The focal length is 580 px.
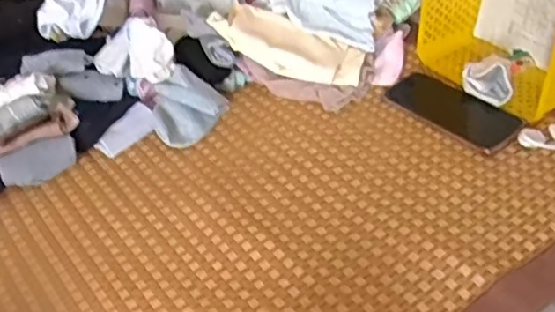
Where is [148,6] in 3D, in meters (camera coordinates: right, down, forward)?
(-0.198, -0.228, 0.880)

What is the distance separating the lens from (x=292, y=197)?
66.9 centimetres

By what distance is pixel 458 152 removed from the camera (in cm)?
70.0

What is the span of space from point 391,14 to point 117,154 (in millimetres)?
447

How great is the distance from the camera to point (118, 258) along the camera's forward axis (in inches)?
23.86

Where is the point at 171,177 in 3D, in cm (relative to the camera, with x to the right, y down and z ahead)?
(-13.0, 2.6, 70.6)

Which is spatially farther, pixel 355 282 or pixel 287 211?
pixel 287 211

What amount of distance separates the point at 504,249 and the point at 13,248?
513 mm

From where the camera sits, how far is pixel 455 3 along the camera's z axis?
837mm

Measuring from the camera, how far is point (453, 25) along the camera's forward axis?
2.815 feet

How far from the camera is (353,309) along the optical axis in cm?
55.2

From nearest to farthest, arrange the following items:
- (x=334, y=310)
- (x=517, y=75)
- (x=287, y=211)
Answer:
(x=334, y=310), (x=287, y=211), (x=517, y=75)

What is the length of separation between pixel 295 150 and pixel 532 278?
0.297m

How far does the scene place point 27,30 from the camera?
903 millimetres

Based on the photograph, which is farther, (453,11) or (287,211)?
(453,11)

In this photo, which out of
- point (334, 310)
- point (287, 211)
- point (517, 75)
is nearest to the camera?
point (334, 310)

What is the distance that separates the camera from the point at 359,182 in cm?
67.4

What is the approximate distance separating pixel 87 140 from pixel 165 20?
25.5 centimetres

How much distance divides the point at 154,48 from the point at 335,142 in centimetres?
26.5

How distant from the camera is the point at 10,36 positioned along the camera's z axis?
89.4 centimetres

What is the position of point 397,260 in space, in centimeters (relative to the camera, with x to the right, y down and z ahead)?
(11.9, 10.4, 59.0)

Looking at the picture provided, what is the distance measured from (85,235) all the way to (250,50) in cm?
33.7
